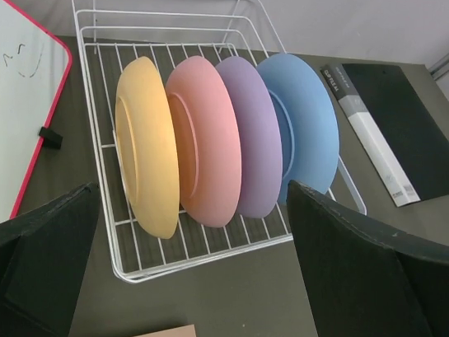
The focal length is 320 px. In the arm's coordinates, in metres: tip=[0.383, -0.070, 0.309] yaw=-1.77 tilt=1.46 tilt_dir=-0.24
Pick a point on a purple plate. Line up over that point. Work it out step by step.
Purple plate: pixel (261, 147)
Spot straight below the gripper: (129, 291)
Offset right in the image: about 0.096 m
Offset up in the image: about 0.104 m
Image right, in the arm's axes = (cos(yaw), sin(yaw)) = (cos(-1.77), sin(-1.77)) = (-0.198, -0.980)
Image up, in the arm's axes = (-sin(yaw), cos(yaw)) = (0.980, -0.198)
Move = offset right * image right + offset up * image up = 0.096 * (-0.198, -0.980) + 0.104 * (0.980, -0.198) = (0.083, -0.115) m
Goal = tip + move = (0.383, -0.070) + (0.083, -0.115) = (0.466, -0.185) m
Length of the move = sqrt(0.083^2 + (-0.115)^2) = 0.142 m
Lined up before moving (within 0.02 m)? 0.142 >= 0.02, so no
